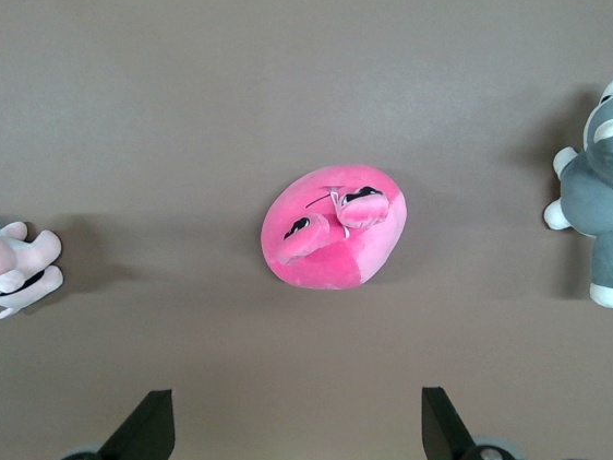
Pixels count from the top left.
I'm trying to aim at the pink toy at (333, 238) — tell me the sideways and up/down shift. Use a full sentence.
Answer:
Getting the TCP in line with the pink toy at (333, 238) takes 2.1cm to the right and 2.9cm up.
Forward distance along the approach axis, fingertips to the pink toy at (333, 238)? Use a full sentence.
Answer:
Along the tool axis, the pink toy at (333, 238) sits beyond the tool tip by 29.7cm.
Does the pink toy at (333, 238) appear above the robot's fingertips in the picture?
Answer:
Yes.
